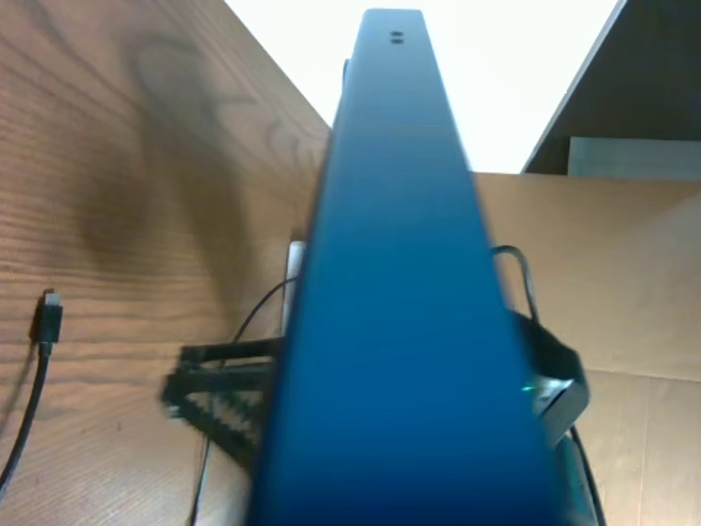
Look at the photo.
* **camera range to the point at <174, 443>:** 44 cm
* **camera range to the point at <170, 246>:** 41 cm
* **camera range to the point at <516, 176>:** 98 cm
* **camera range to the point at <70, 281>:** 31 cm
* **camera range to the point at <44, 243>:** 29 cm
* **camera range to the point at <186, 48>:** 40 cm
